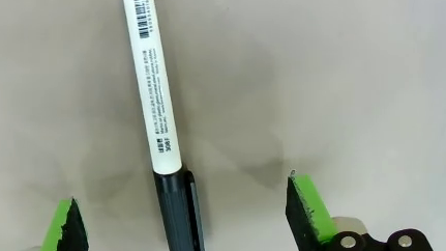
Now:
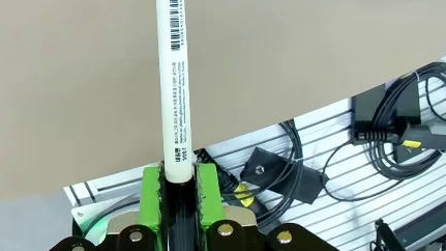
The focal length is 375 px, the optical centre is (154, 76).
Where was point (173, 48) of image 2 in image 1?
moved
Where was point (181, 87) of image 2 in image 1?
moved
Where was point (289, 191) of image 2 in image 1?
out of view
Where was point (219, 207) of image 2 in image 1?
on the gripper
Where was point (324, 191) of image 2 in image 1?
out of view
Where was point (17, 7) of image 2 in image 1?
out of view
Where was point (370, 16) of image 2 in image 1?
out of view
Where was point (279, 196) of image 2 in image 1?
out of view
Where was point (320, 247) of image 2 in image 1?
on the gripper
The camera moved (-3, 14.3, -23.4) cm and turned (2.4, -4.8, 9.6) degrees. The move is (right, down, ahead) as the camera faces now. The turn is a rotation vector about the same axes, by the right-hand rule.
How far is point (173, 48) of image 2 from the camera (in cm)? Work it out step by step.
Same point in image 1: it moved, so can't triangulate
Depth ≈ 12.4 cm
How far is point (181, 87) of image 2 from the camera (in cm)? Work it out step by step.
Same point in image 1: it moved, so can't triangulate
Depth ≈ 12.8 cm
